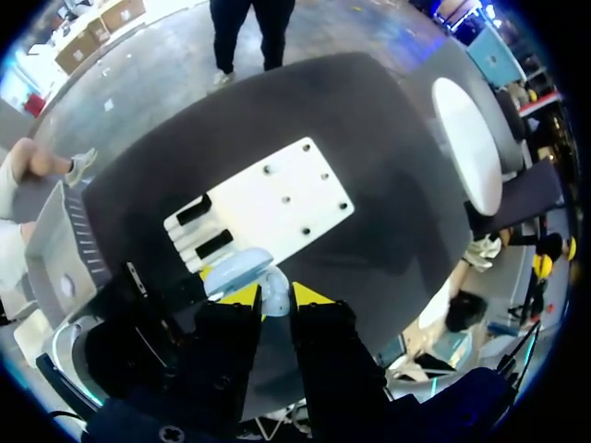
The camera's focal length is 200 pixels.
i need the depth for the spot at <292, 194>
32.0 centimetres.
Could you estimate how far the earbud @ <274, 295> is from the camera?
10.9 centimetres.
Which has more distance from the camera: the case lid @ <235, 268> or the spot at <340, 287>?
The spot at <340, 287>.
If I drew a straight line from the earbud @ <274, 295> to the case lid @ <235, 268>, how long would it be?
2.8 centimetres.
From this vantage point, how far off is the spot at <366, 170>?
35.1 centimetres.
